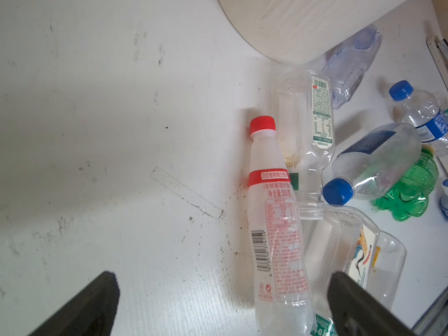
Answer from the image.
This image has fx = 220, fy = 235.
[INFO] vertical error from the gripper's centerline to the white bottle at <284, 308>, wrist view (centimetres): down 10.3
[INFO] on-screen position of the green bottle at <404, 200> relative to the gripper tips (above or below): above
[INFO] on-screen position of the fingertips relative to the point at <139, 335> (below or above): above
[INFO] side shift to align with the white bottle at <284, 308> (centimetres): right 5.2
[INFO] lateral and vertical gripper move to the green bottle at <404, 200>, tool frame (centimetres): right 26.0, then down 10.1
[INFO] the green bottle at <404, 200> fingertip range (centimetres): 33.9
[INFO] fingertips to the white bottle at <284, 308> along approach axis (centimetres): 5.0
